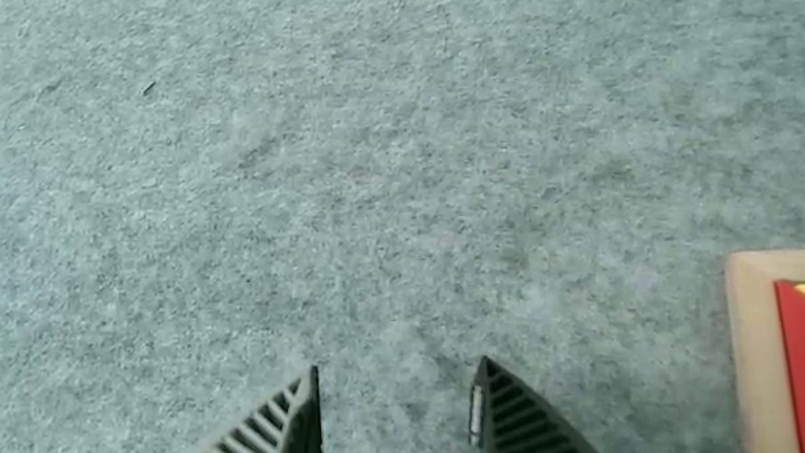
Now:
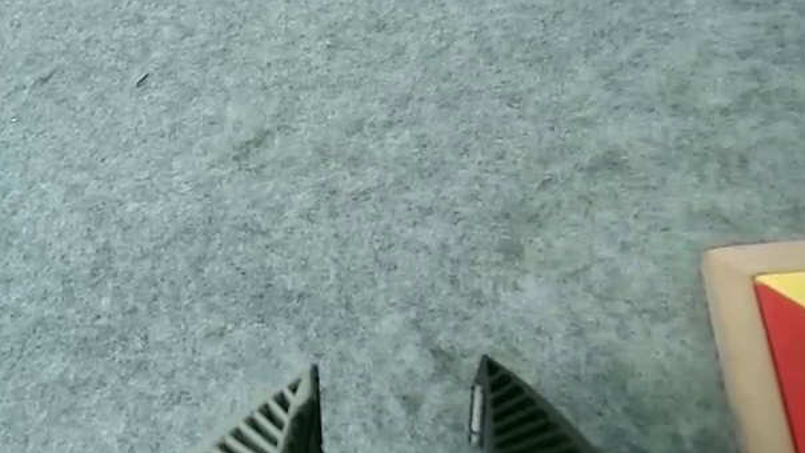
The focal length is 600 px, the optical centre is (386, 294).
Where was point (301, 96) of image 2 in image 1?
[307, 105]
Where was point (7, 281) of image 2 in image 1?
[13, 287]
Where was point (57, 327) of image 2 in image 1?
[63, 333]
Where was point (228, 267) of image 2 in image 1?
[233, 274]
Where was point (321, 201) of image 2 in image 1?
[327, 209]
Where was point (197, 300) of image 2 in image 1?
[203, 307]
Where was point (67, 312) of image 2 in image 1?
[73, 318]
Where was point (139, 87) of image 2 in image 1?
[146, 95]
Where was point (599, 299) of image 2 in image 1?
[602, 307]
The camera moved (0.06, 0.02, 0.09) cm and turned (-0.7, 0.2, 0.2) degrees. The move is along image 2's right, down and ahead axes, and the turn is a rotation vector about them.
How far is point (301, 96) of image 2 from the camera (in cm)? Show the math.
In image 1: (307, 105)
Lens distortion: small
Without the rotation = (307, 105) rotated by (0.7, -0.2, -0.2) degrees = (304, 97)
Parallax in x = 304 - 301 = 3 px, too small to triangulate
Depth by eye ≈ 24.4 cm
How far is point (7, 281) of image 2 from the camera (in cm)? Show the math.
In image 1: (13, 287)
Lens distortion: small
Without the rotation = (13, 287) rotated by (0.7, -0.2, -0.2) degrees = (10, 281)
Parallax in x = 10 - 7 = 3 px, too small to triangulate
Depth by eye ≈ 24.3 cm
